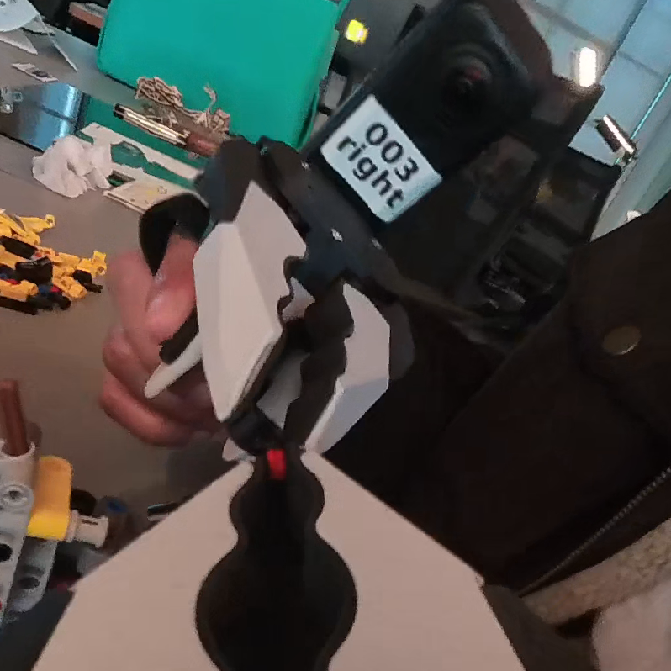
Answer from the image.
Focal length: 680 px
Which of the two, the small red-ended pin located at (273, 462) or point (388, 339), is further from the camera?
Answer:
Point (388, 339)
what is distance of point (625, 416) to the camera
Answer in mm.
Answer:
Around 310mm
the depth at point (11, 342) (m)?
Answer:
Around 0.382m
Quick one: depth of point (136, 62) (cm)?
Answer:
Around 139.3cm
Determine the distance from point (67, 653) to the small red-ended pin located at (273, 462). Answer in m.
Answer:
Around 0.057m
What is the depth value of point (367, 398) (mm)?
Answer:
Around 197mm
